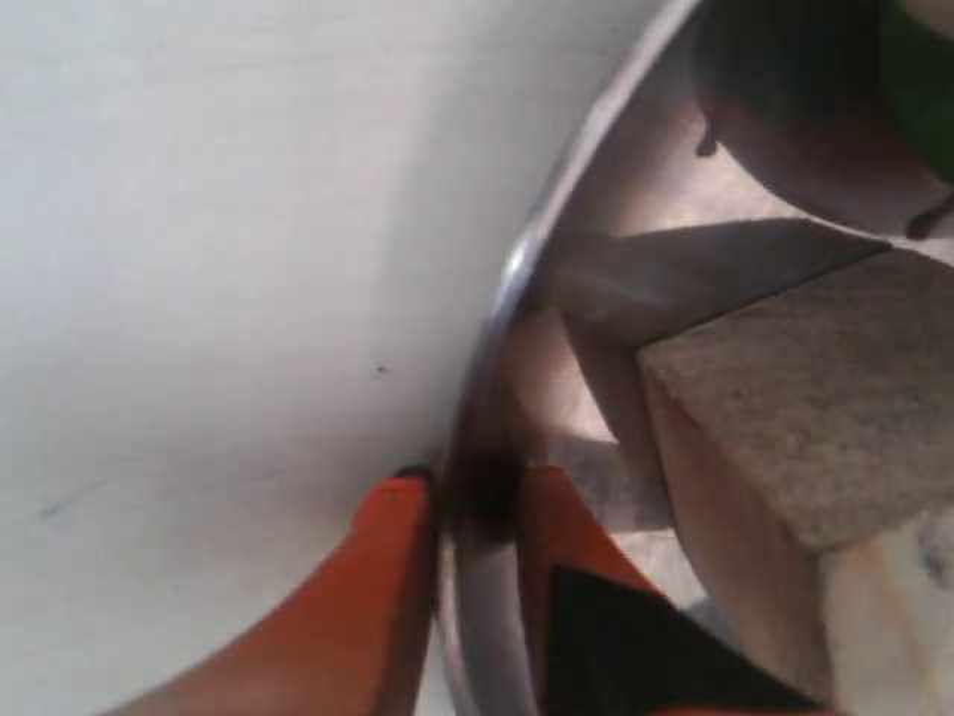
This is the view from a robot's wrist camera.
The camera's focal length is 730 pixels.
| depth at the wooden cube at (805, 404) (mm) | 89 |
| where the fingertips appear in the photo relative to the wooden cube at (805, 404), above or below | below |
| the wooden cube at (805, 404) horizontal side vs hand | right |
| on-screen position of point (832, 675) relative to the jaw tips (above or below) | below |
